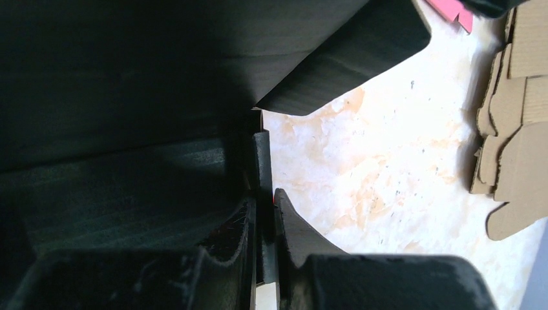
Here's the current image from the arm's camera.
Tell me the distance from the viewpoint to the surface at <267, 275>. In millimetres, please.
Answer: 138
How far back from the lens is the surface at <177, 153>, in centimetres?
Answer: 13.7
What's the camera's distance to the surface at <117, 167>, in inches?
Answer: 4.9
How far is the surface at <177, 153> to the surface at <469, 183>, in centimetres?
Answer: 27.8
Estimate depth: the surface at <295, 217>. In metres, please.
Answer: 0.104
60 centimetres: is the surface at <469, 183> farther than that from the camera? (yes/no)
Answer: no
